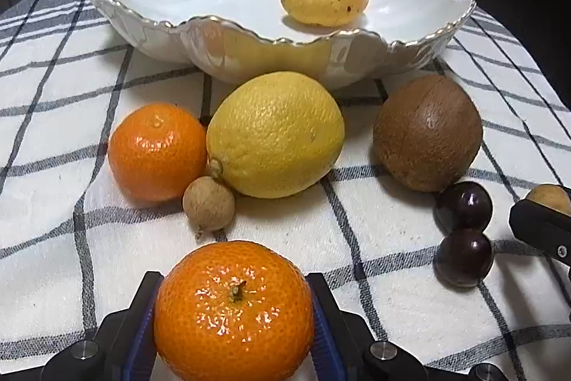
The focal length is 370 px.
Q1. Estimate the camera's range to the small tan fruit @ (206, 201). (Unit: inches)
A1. It's about 5.8 in away.

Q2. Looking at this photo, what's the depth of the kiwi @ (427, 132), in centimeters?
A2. Approximately 14.9 cm.

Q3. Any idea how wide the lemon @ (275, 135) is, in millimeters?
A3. About 58 mm.

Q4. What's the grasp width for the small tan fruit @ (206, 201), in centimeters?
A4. It's about 2.1 cm across.

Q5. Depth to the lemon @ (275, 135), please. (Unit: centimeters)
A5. The lemon @ (275, 135) sits about 13.8 cm away.

